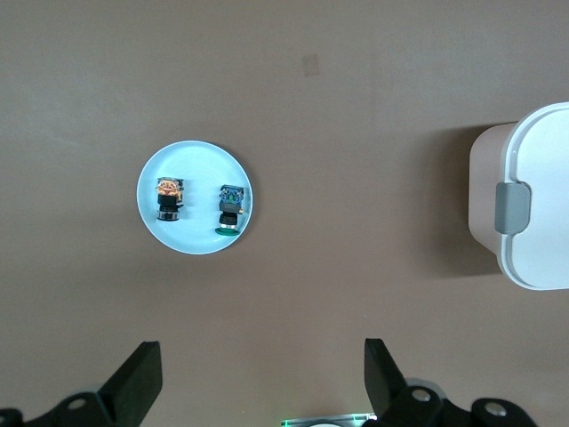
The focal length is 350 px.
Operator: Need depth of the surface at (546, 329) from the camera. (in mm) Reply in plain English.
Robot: The distance between the lens and the surface at (546, 329) is 628 millimeters.
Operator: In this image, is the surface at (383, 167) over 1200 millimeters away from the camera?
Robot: No
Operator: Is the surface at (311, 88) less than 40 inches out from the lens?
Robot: Yes
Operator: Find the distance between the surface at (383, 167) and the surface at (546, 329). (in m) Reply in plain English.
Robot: The 3D distance between the surface at (383, 167) and the surface at (546, 329) comes to 0.436 meters.
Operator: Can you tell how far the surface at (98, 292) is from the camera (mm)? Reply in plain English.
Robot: The surface at (98, 292) lies at roughly 604 millimeters from the camera.
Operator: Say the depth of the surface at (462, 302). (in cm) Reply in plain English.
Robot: The surface at (462, 302) is at a depth of 61.5 centimeters.
